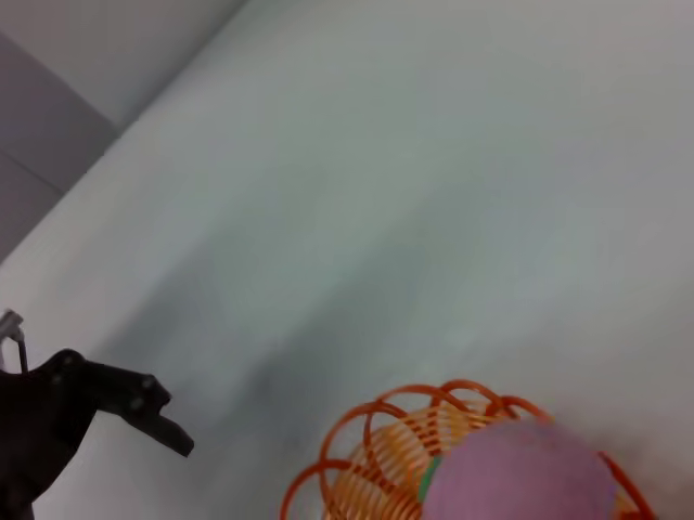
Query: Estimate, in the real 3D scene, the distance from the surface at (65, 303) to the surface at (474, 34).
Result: The real-world distance between the surface at (65, 303) and the surface at (474, 34) is approximately 39.0 cm.
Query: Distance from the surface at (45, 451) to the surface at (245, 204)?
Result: The real-world distance between the surface at (245, 204) and the surface at (45, 451) is approximately 25.2 cm.
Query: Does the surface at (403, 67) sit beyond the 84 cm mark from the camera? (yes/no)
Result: no
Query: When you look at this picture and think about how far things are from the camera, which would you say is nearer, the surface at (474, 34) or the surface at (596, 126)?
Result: From the camera's viewpoint, the closer of the surface at (474, 34) and the surface at (596, 126) is the surface at (596, 126).
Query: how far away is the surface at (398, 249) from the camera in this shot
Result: The distance between the lens and the surface at (398, 249) is 37.4 cm.
